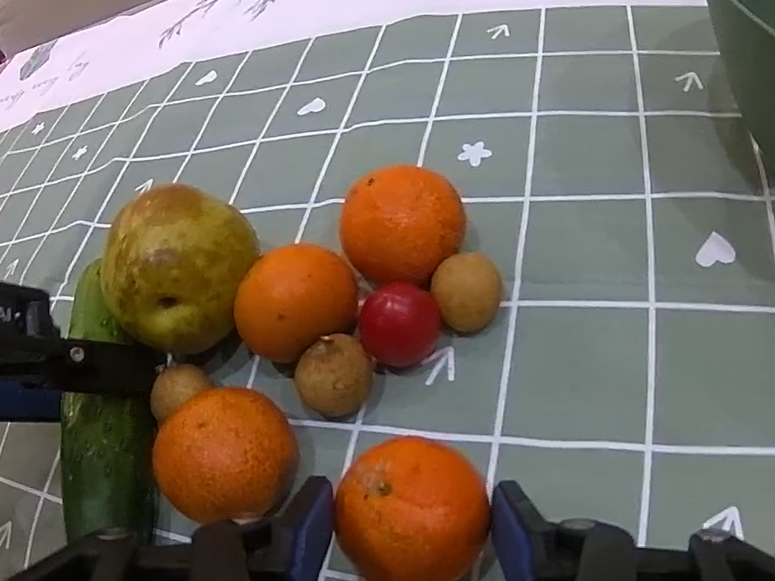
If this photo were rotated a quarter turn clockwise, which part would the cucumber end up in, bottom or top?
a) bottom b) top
b
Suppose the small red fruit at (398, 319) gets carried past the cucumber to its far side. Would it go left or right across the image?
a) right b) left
b
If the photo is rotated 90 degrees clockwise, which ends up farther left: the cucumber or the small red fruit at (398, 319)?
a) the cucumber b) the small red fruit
a
